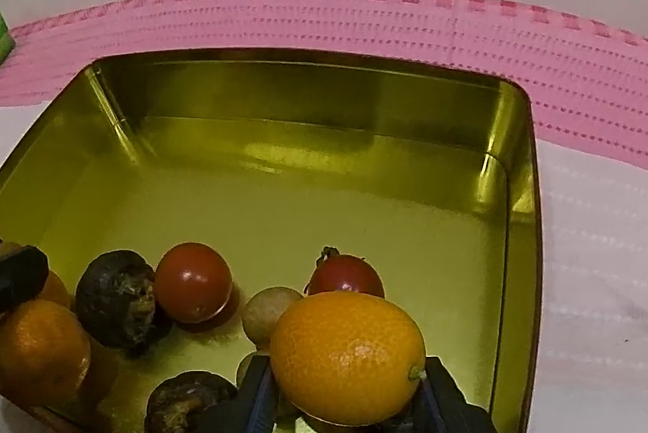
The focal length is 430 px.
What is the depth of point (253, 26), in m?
0.287
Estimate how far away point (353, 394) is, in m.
0.098
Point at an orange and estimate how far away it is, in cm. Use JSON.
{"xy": [348, 353], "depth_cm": 10.0}
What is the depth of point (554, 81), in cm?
23.7
